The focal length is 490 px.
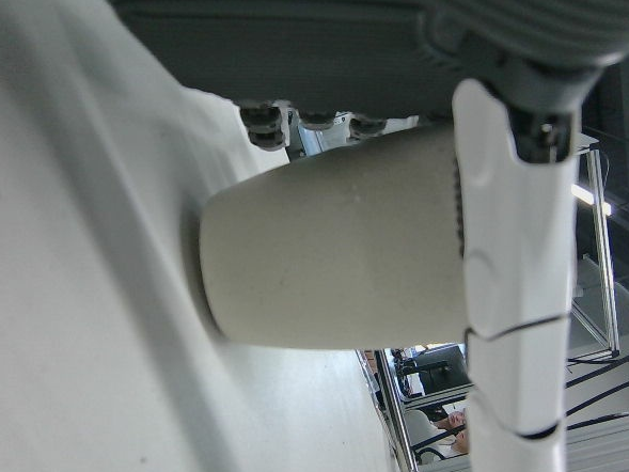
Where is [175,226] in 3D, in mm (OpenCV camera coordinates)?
(-45, -3, 159)

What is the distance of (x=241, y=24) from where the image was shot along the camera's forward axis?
7.6 centimetres

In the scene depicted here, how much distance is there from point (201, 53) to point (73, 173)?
0.156ft

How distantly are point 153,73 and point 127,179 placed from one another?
2.40 inches

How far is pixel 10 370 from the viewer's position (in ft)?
0.26

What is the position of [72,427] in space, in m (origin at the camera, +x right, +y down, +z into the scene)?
(-0.043, 0.034, 0.088)

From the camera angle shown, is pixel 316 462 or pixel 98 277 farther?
pixel 316 462

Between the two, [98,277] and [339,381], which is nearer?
[98,277]

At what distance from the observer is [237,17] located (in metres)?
0.07

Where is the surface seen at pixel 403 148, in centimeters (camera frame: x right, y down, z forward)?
(2.3, -2.3, 12.9)

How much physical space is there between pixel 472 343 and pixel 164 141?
12.3 centimetres

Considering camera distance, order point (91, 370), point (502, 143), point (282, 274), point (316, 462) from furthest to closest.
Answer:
point (316, 462)
point (282, 274)
point (91, 370)
point (502, 143)

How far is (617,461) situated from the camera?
0.54m

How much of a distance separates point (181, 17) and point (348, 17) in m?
0.03

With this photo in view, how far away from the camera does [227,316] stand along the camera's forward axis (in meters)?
0.15

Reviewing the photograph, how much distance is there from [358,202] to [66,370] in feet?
0.25

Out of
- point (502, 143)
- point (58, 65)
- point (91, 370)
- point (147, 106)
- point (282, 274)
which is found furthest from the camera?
point (147, 106)

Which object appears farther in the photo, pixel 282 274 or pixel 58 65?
pixel 282 274

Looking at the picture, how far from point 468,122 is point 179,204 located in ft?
0.37

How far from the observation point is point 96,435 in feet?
0.31

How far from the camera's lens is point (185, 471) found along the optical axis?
0.12m

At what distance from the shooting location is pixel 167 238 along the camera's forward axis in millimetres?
150

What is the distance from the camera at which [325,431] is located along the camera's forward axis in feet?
0.93
